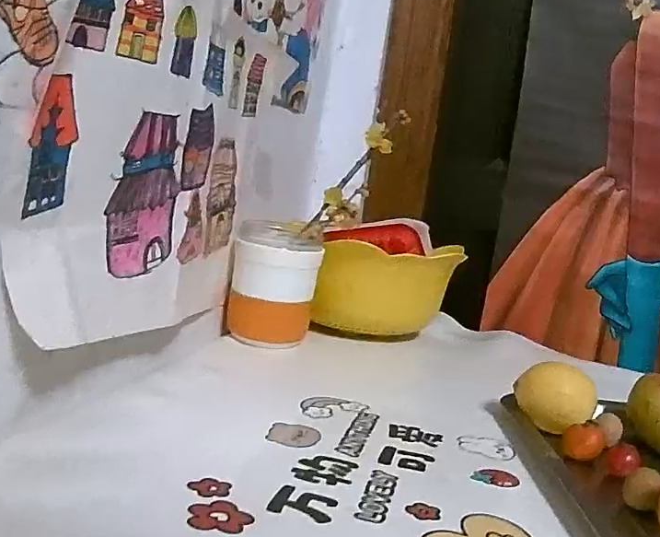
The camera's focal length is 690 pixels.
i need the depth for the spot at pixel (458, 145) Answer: 106.4 cm
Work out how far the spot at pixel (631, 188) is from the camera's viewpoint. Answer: 101.7 cm
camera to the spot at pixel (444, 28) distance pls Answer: 84.7 cm
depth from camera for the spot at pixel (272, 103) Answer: 68.4 cm
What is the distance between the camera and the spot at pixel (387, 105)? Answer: 86.6 cm
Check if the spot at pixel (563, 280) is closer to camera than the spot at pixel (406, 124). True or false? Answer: False
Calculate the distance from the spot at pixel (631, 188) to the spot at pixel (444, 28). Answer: 41.1 cm
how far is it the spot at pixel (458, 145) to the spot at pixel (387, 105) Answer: 23.6 cm
